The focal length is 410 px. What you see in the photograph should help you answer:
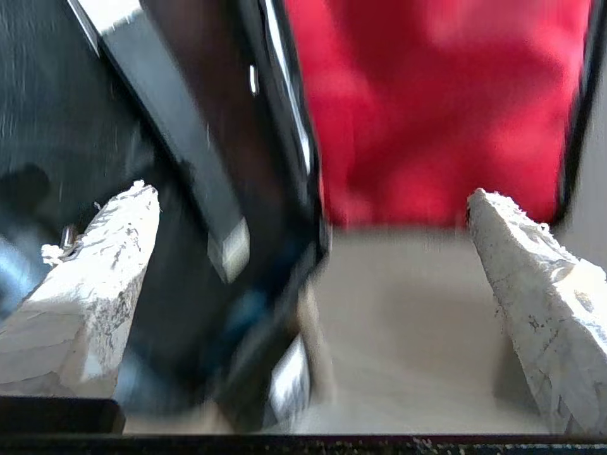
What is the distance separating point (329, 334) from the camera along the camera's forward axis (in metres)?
0.615

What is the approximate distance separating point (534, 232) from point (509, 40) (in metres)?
0.195

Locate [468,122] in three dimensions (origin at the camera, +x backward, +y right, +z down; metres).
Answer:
(-0.289, 0.114, -0.072)

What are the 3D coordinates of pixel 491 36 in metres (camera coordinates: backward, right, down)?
(-0.253, 0.113, -0.116)

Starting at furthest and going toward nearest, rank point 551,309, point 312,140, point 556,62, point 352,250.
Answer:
point 352,250 > point 312,140 > point 556,62 > point 551,309

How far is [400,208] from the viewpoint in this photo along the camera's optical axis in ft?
1.162

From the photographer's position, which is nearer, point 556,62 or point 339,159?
point 556,62

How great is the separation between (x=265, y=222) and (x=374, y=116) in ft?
0.389

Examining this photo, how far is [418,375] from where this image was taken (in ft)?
1.811

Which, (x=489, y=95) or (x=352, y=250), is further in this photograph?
(x=352, y=250)

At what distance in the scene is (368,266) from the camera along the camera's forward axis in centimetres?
47.4

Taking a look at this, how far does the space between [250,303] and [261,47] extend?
7.65 inches

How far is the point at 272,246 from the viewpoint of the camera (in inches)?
13.78

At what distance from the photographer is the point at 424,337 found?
49.7cm

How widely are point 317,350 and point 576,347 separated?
23.93 inches

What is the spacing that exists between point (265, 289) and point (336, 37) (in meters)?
0.202

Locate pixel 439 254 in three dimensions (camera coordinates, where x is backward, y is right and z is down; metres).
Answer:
(-0.408, 0.132, 0.026)

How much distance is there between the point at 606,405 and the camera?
7.3cm

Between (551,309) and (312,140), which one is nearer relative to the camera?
(551,309)

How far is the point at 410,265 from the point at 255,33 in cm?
27.9

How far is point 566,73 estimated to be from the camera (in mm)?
250

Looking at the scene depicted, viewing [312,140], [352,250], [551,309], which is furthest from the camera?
[352,250]

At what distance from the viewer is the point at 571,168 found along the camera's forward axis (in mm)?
285
